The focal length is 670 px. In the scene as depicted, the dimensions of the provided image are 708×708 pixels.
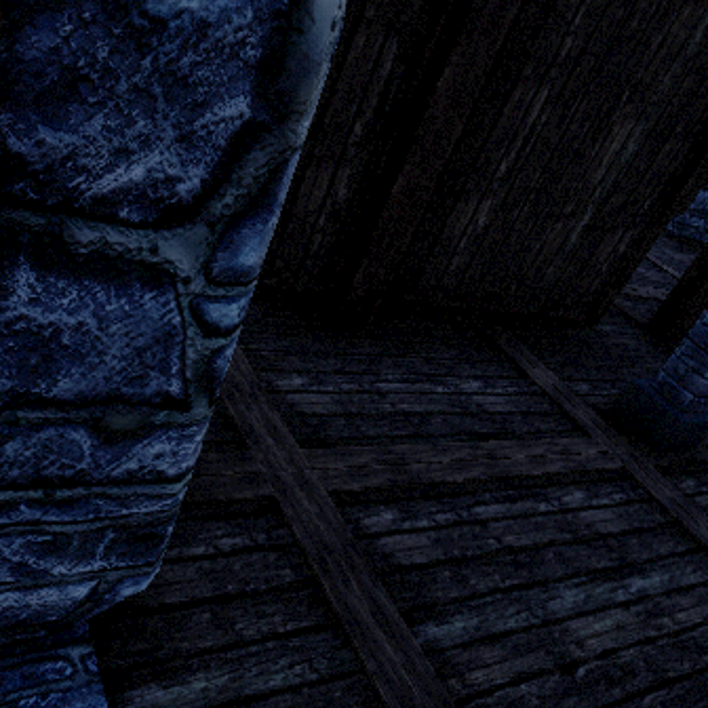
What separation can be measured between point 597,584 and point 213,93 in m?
3.48

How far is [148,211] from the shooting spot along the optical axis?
4.90 feet

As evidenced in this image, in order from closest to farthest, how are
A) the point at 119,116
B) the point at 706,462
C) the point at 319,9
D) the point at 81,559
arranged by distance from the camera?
the point at 119,116 → the point at 319,9 → the point at 81,559 → the point at 706,462

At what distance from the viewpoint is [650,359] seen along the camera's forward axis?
753 cm

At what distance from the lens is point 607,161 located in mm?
5797

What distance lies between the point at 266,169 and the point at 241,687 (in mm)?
1904

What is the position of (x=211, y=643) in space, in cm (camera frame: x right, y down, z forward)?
(-57, 116, 254)

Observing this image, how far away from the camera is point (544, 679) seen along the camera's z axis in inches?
121

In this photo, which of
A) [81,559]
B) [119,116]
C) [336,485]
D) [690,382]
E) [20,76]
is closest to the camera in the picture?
[20,76]

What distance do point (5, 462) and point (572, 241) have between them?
543 cm

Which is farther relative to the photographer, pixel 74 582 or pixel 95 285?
pixel 74 582

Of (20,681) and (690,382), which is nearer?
(20,681)

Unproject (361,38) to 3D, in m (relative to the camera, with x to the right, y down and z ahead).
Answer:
(0.01, -1.81, 4.16)

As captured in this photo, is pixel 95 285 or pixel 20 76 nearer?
pixel 20 76

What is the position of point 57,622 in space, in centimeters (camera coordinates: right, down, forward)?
(-104, 94, 219)

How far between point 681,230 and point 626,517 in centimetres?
1146

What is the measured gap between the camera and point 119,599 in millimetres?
2283

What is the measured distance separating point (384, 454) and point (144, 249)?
2.74 meters

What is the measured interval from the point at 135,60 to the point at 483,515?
10.8 ft

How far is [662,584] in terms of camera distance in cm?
410

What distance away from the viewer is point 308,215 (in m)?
4.70

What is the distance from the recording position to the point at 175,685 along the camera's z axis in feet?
7.64

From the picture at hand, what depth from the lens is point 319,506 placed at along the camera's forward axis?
3.42m
